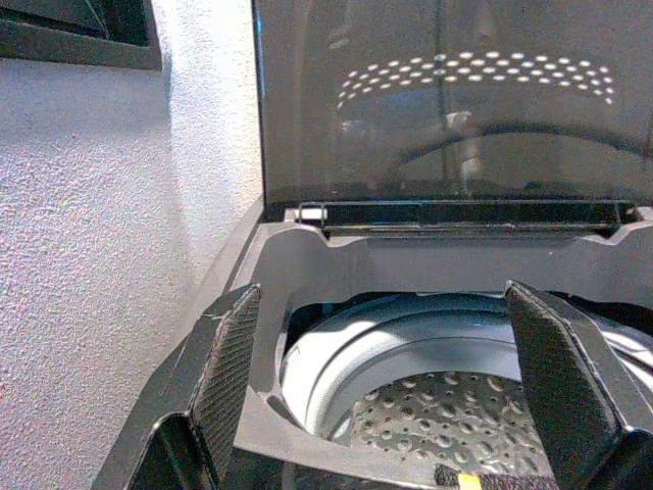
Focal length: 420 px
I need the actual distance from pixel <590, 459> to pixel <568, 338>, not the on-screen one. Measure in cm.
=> about 2.1 cm
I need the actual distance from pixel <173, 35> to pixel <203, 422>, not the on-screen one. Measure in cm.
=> about 55.8 cm
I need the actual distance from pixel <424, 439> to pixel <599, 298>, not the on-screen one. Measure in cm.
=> about 26.2 cm
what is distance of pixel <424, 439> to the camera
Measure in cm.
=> about 51.7 cm
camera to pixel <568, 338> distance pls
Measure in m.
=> about 0.082 m
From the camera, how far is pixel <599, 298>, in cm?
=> about 43.6 cm
